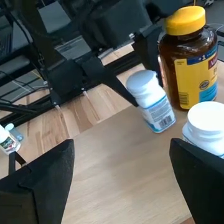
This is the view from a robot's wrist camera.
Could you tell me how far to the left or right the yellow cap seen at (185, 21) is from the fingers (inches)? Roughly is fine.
right: 3 inches

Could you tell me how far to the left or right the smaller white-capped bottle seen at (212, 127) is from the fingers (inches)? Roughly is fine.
right: 3 inches

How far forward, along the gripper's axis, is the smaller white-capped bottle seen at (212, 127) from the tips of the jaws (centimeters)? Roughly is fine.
approx. 7 centimeters

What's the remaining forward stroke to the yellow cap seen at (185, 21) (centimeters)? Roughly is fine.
approx. 15 centimeters

